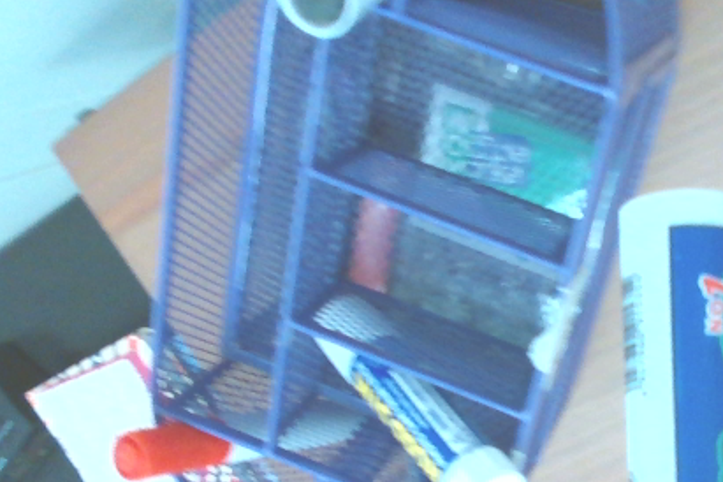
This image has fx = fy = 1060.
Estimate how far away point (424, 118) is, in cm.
32.7
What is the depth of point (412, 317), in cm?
33.2
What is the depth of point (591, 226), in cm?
26.5
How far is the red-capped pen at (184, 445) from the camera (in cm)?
30.9
